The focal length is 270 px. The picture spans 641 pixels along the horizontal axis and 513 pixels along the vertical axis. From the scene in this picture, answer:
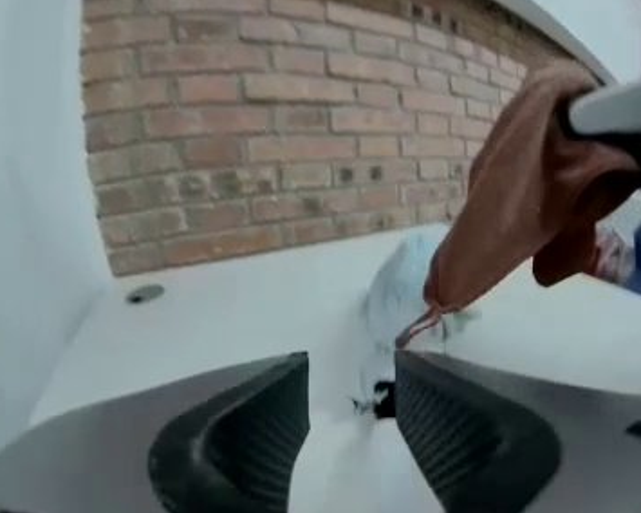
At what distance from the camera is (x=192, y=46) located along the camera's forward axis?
0.405 meters

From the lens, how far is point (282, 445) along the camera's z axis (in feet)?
0.290

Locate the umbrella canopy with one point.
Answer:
(407, 273)

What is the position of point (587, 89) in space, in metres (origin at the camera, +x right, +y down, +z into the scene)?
(0.173, -0.104, 0.108)

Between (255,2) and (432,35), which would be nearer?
(255,2)

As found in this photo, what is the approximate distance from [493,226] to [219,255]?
0.523m

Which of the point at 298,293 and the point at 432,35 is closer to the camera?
the point at 298,293

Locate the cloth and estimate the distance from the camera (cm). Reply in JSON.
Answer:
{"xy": [524, 185], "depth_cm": 13.2}

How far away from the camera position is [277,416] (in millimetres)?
86

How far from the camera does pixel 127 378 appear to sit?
0.274 m

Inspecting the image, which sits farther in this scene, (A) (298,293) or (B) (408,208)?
(B) (408,208)

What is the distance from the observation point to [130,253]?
0.501 metres

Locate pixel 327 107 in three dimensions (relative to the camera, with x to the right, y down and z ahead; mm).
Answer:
(11, -320, 534)

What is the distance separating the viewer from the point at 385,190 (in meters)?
0.653

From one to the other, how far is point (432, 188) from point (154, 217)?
0.682 meters

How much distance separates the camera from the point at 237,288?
18.31 inches

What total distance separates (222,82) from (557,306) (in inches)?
27.31

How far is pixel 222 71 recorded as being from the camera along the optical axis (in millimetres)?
442

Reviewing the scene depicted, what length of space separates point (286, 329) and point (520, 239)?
0.969 feet
